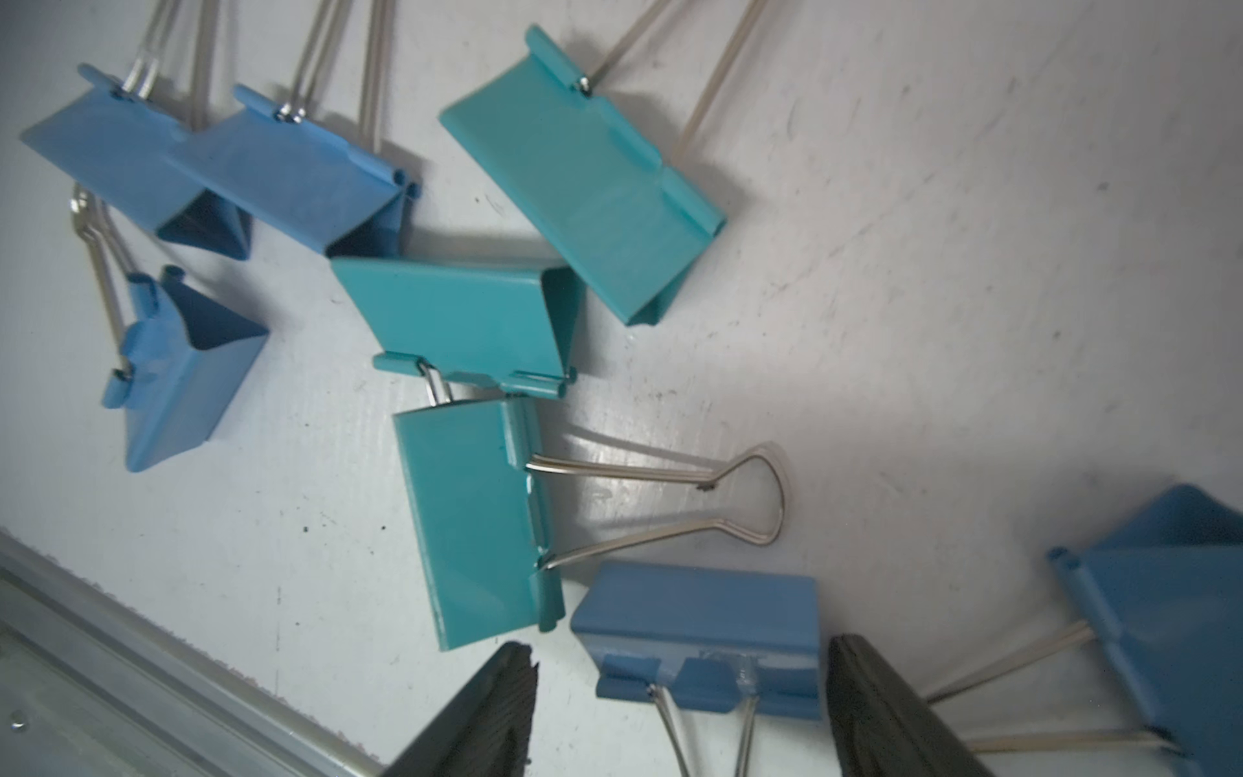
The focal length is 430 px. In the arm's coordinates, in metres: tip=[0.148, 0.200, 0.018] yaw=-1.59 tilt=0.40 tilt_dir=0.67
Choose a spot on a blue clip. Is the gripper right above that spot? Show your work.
Blue clip: pixel (700, 614)
Spot straight below the gripper: (663, 653)
Offset right in the picture ≈ 0.008 m
Offset up in the picture ≈ 0.014 m
Picture right, in the arm's axes = (cos(yaw), sin(yaw)) = (cos(-1.59), sin(-1.59)) = (-0.019, -1.000)
Picture up, in the arm's axes = (-sin(yaw), cos(yaw)) = (1.000, -0.019)
Move = offset right * picture right + offset up * picture up = 0.008 * (-0.019, -1.000) + 0.014 * (1.000, -0.019) = (0.014, -0.008) m
New position = tip + move = (0.148, 0.200) + (0.014, -0.008) = (0.162, 0.192) m
Distance to move = sqrt(0.014^2 + (-0.008)^2) = 0.016 m
Lined up (within 0.02 m)? 0.016 < 0.02, so yes
